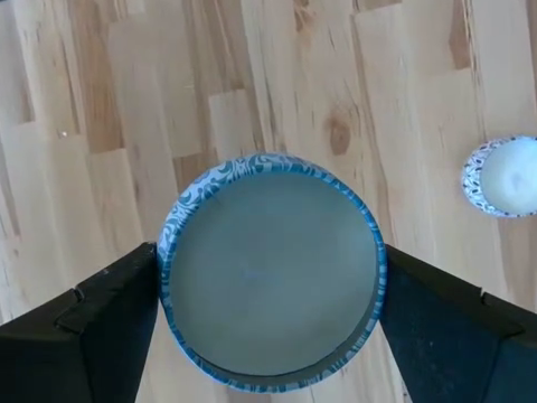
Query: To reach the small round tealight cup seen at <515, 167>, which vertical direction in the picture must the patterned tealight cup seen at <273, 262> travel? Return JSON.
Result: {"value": "up"}
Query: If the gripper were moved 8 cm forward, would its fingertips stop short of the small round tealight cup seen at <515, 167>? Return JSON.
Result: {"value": true}
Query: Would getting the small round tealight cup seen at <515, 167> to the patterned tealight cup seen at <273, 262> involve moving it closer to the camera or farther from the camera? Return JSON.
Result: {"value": "closer"}
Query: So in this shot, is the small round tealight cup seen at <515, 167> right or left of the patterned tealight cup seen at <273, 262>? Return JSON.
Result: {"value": "right"}
